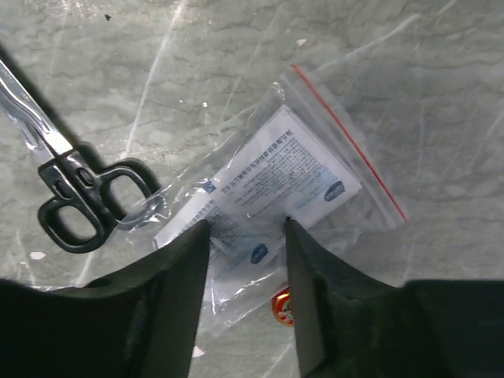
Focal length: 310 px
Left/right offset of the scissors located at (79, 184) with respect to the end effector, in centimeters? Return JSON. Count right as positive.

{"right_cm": -8}

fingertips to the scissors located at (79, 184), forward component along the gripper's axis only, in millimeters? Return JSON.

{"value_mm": 13}

